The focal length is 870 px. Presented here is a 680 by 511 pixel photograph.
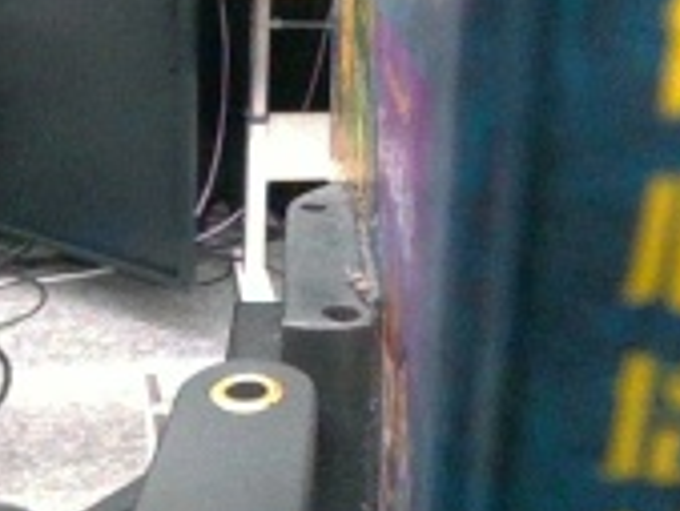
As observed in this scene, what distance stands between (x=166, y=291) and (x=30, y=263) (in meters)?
0.337

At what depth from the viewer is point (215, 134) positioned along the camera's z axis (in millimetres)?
1821

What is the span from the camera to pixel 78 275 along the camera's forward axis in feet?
6.322

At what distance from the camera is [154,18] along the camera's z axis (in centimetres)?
146.9

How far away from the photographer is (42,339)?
1.696 meters

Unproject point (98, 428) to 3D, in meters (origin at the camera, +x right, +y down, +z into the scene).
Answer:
(-0.410, 0.292, 1.478)

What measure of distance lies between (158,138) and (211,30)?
0.281m

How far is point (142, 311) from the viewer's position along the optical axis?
1813 millimetres

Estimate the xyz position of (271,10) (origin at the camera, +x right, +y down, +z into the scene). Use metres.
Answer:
(-0.136, -0.489, 1.705)

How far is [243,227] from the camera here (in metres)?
1.942

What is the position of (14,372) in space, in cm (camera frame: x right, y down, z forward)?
(-60.1, 21.4, 159.3)

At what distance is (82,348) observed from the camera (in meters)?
1.680

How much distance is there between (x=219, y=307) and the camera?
1852mm

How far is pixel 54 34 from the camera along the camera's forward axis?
1.584m
